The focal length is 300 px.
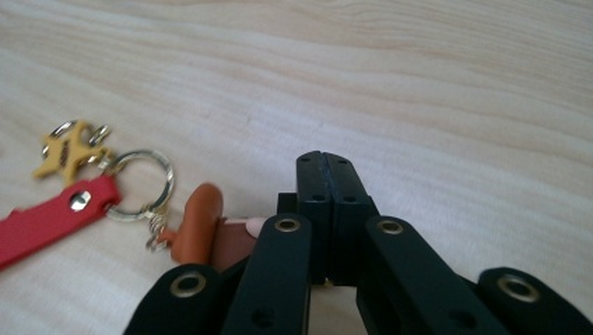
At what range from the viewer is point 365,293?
76 millimetres

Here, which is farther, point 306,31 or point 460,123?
point 306,31

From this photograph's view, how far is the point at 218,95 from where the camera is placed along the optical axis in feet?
0.47

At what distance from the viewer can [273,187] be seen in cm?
12.7

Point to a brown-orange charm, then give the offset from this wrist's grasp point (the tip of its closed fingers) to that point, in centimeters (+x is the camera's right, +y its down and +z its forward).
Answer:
[199, 226], offset (-3.7, 0.9, -2.5)

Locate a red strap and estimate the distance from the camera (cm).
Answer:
[49,217], 11.4 cm

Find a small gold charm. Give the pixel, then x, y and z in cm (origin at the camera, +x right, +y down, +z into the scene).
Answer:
(69, 148), at (-9.5, -0.8, 12.7)

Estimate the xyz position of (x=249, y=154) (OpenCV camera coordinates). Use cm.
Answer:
(-2.0, -0.6, 13.3)

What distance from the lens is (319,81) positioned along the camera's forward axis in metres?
0.15

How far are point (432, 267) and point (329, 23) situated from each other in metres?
0.14

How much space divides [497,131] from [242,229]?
12.3 cm

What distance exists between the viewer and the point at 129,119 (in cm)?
13.9

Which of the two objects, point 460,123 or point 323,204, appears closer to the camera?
point 323,204

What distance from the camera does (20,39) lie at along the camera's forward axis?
158 millimetres

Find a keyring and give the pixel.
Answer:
(139,183)

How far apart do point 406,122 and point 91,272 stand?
0.14m

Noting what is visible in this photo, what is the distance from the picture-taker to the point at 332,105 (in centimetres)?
14.3

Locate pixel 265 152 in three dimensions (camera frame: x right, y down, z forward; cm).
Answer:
(-1.3, -0.7, 13.3)

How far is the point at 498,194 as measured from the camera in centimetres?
12.6

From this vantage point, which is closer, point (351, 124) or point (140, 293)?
point (140, 293)

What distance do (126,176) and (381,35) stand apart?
0.14 meters
